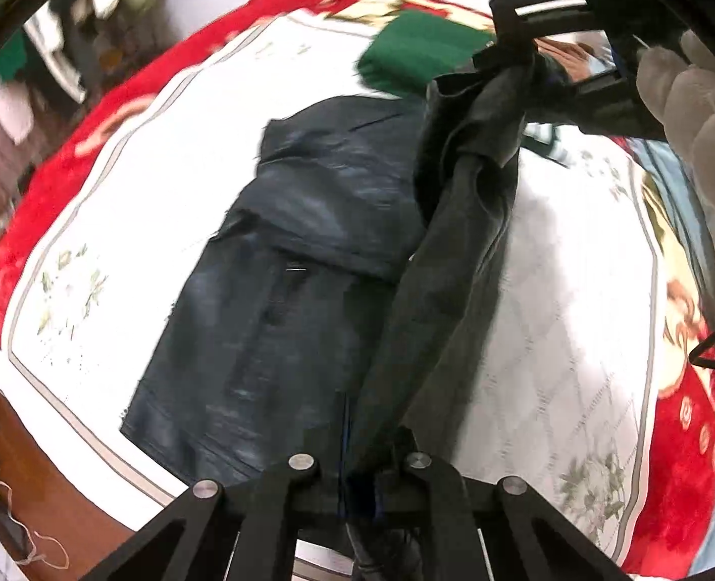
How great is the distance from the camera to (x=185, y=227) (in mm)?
274

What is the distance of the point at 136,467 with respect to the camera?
189 millimetres

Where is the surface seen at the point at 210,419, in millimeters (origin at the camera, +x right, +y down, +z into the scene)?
(-109, 94, 198)

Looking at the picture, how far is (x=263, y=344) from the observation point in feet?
0.739

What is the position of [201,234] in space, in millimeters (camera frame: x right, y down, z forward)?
(-151, -57, 273)

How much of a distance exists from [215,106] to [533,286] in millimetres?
456

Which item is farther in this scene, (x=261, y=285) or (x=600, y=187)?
(x=600, y=187)

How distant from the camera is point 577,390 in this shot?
24.4 centimetres

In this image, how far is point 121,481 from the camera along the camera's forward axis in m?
0.180

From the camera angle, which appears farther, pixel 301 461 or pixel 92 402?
pixel 92 402

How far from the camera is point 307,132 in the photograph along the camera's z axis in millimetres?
302

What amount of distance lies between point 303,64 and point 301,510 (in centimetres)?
53.4

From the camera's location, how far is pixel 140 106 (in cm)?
34.7

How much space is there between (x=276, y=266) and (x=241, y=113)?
0.806 ft

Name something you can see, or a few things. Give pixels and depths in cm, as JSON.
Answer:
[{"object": "white quilted bed cover", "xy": [114, 219], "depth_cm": 27.3}, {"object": "black leather jacket", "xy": [280, 299], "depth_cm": 24.0}]

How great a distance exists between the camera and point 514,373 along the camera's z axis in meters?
0.247

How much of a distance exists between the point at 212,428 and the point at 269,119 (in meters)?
0.344

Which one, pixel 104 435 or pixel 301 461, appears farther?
pixel 104 435
